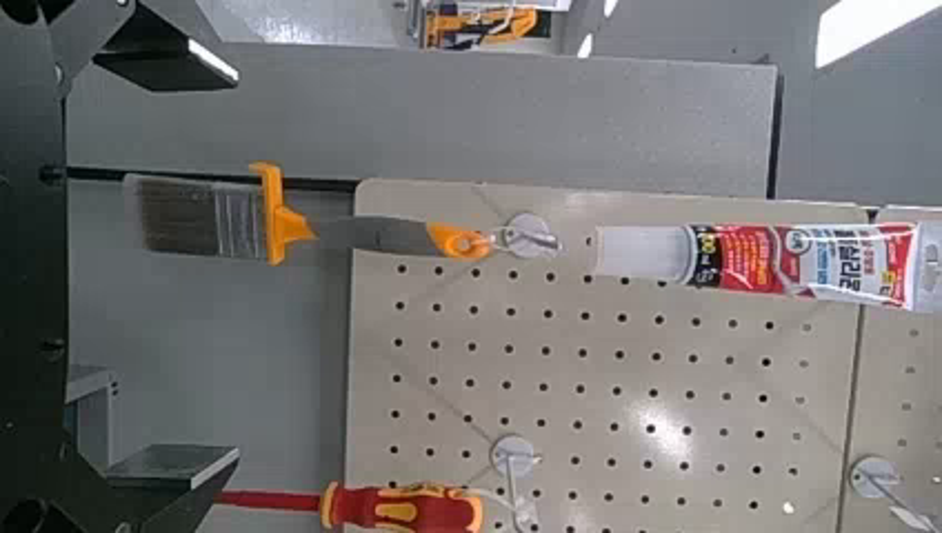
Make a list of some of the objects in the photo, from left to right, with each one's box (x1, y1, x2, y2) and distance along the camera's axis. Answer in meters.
1. red screwdriver: [216, 482, 482, 533]; 0.290 m
2. beige pegboard: [347, 180, 864, 533]; 0.376 m
3. metal pegboard hook: [489, 213, 562, 258]; 0.365 m
4. metal pegboard hook: [491, 435, 542, 533]; 0.378 m
5. beige pegboard: [842, 209, 942, 533]; 0.372 m
6. metal pegboard hook: [849, 457, 940, 533]; 0.376 m

